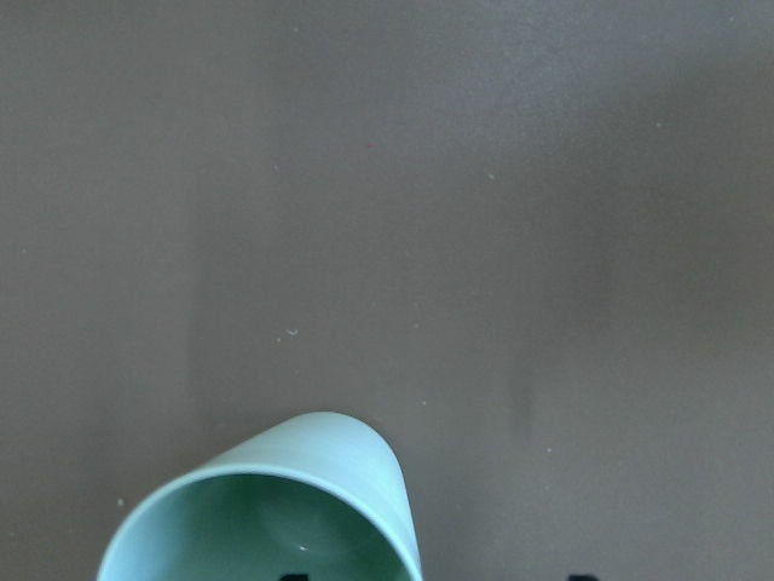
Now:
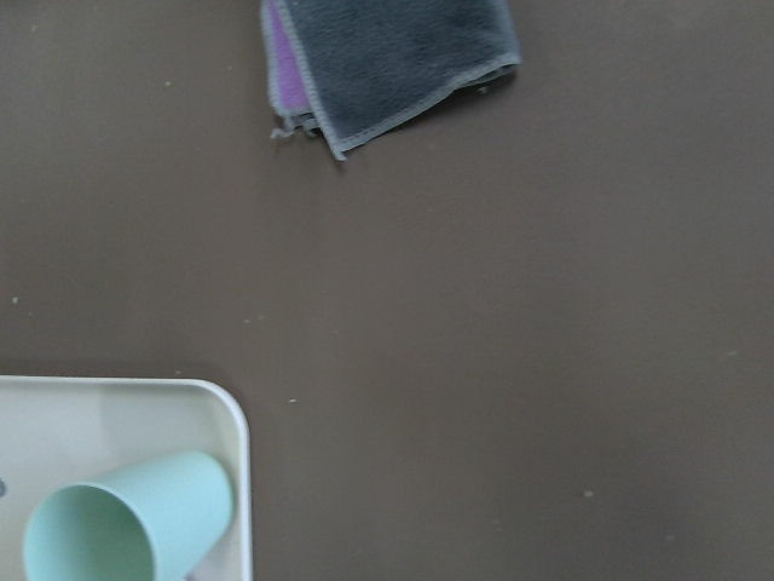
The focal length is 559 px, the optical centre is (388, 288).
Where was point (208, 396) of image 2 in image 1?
out of view
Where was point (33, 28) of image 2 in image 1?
out of view
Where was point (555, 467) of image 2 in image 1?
[80, 467]
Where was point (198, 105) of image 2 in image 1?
out of view
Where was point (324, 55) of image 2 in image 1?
out of view
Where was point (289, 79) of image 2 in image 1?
out of view
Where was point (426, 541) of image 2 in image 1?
out of view
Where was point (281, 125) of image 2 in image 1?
out of view
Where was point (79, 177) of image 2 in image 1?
out of view
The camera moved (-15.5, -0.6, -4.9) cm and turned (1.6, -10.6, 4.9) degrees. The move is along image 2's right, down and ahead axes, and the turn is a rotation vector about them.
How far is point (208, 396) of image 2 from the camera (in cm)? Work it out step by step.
In image 1: out of view, so can't triangulate
Estimated depth ≈ 33.1 cm
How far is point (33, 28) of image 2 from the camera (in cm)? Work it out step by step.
In image 1: out of view, so can't triangulate
Estimated depth ≈ 36.0 cm
